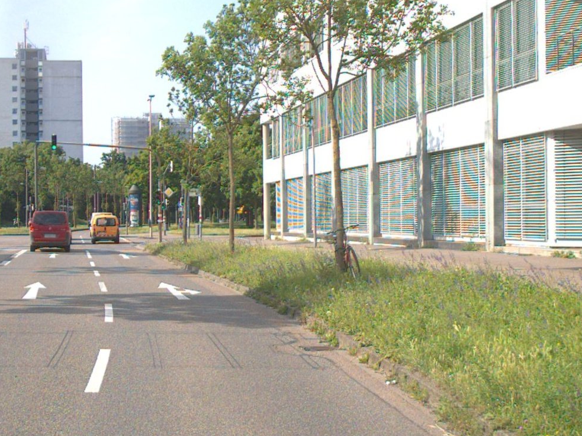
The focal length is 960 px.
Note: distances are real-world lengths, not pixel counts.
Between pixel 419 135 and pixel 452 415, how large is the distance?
83.9ft

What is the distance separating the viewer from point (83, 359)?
10437 millimetres

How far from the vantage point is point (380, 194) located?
3766 centimetres

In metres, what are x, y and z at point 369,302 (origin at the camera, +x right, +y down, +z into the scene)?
(1.09, 1.13, 13.60)

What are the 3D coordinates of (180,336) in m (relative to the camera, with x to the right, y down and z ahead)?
(-1.49, 1.53, 12.81)

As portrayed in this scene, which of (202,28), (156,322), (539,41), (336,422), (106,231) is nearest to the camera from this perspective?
(336,422)

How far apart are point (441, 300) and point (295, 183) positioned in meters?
39.5

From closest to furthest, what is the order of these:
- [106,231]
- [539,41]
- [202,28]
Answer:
1. [539,41]
2. [202,28]
3. [106,231]

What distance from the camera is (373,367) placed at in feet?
34.3

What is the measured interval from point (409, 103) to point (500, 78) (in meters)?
7.07

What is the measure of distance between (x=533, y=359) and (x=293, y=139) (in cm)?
4315

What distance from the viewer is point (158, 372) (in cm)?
971

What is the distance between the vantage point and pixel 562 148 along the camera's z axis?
27767 millimetres

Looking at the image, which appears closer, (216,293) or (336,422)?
(336,422)

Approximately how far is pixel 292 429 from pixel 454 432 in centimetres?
118

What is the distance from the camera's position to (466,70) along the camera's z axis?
30.0m

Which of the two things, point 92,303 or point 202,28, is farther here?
point 202,28

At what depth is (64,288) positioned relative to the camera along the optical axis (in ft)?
68.8

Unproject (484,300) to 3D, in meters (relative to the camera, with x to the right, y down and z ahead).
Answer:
(2.43, 0.99, 12.39)

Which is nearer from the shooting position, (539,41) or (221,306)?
(221,306)

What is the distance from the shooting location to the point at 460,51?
29954 millimetres

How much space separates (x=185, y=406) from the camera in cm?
791

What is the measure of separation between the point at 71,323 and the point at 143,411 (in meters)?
6.82
